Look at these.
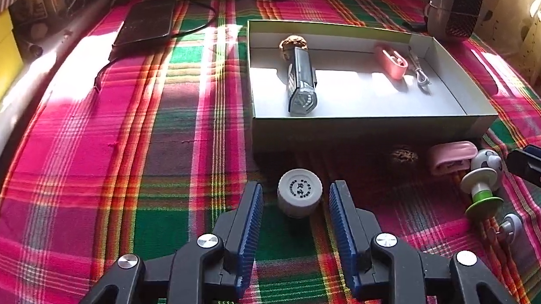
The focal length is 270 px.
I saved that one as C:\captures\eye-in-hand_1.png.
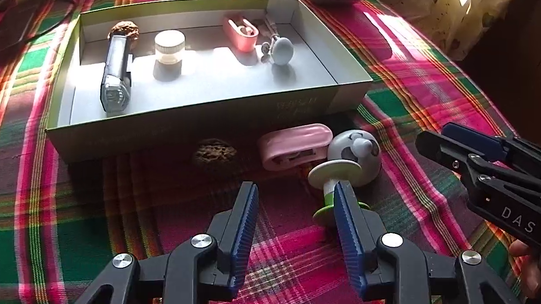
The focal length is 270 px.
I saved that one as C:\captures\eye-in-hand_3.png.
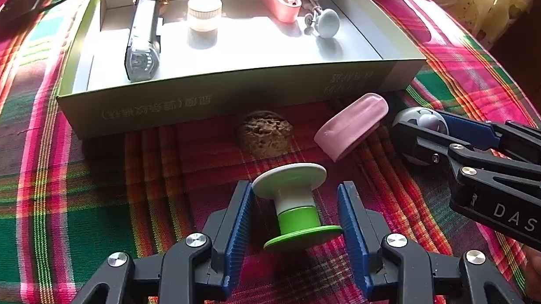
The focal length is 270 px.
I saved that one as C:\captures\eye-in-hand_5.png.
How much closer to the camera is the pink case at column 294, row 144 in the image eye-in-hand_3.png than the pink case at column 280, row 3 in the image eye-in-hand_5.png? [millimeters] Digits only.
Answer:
52
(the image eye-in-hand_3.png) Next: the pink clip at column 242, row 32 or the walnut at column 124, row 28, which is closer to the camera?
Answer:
walnut
